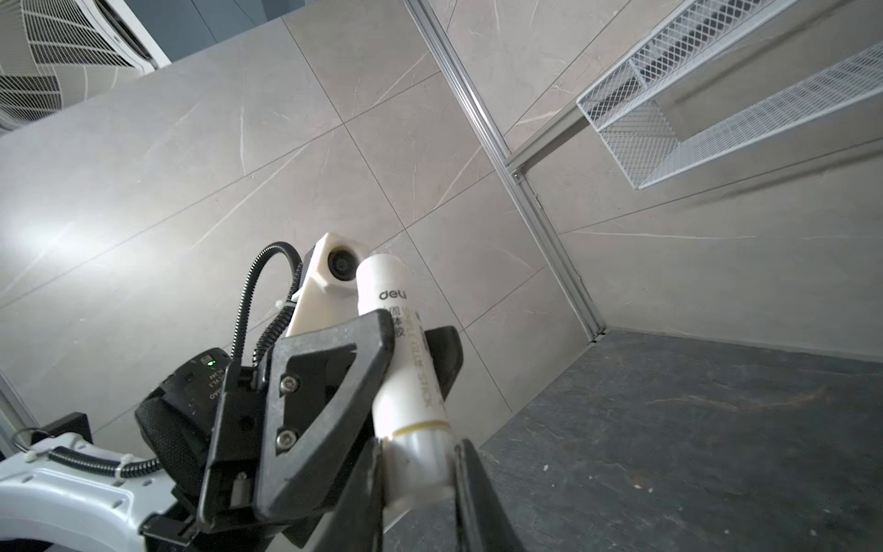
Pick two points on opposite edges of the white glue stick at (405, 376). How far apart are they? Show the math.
Actual size ≈ 8.7 cm
Edge pixels: (391, 254), (421, 505)
Apparent size = √((421 - 391)² + (505 - 254)²) = 253 px
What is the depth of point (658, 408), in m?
0.452
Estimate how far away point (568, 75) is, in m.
0.515
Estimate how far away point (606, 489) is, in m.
0.396
